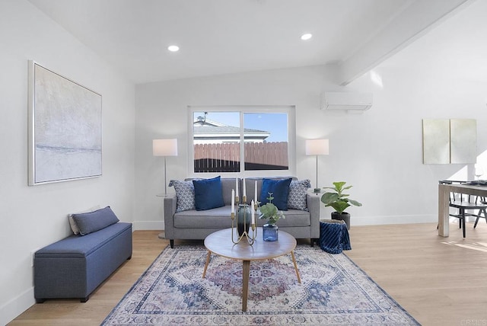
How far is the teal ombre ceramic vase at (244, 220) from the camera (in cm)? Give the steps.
Endpoints: (241, 204), (241, 236)
Actual size ≈ 31.1 cm
Size in the image = 236 - 204 = 32 px
Focal length ≈ 250 px
Depth = focal length · actual size / size in the image = 250 · 31.1 / 32 = 243.0 cm
